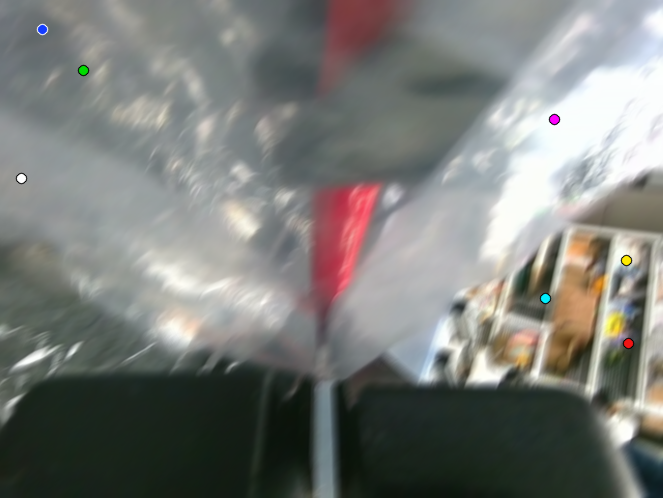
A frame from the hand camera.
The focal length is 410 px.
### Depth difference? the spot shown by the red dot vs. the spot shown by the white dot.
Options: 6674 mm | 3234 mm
3234 mm

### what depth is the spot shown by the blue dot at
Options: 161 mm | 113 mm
161 mm

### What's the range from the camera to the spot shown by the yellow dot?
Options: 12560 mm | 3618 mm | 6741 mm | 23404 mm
3618 mm

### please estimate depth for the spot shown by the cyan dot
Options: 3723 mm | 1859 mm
3723 mm

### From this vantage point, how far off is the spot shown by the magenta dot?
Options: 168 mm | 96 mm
96 mm

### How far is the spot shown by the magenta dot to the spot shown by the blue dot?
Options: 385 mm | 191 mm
191 mm

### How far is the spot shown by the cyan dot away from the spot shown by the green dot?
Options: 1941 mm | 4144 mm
4144 mm

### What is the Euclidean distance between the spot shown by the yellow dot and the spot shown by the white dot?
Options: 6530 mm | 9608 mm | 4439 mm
4439 mm

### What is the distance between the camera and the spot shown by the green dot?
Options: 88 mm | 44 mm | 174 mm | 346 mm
174 mm

